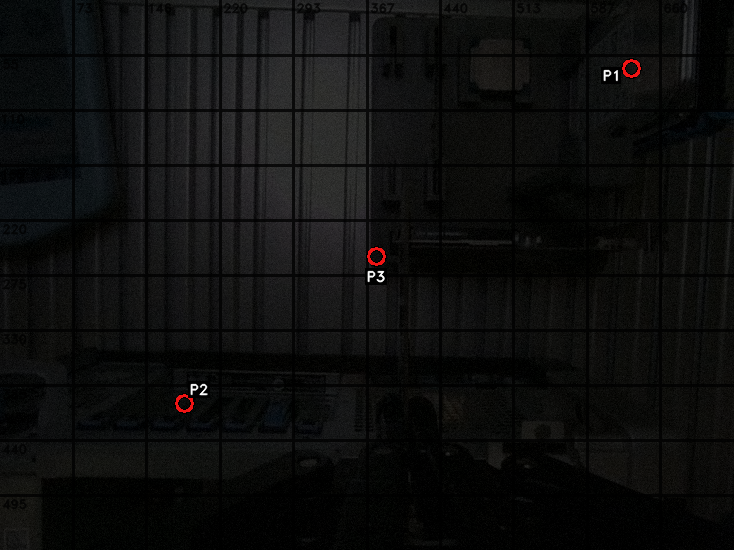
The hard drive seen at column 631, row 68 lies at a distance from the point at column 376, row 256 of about 22.5 cm.
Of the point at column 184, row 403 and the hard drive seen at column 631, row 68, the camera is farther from the point at column 184, row 403.
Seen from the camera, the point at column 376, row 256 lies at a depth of 39.2 cm.
